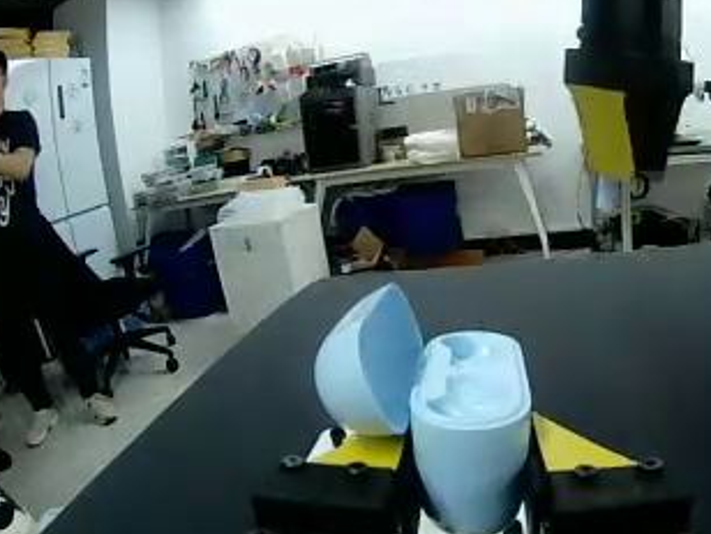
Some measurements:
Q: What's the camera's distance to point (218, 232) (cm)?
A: Around 235.2 centimeters.
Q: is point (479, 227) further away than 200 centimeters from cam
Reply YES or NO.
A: YES.
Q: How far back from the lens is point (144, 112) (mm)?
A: Approximately 3478 millimeters.
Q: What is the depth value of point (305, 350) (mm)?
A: The camera is 511 millimeters from point (305, 350).
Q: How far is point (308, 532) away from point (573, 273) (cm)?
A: Close to 56.1 centimeters.
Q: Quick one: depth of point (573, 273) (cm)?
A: Close to 56.4 centimeters.
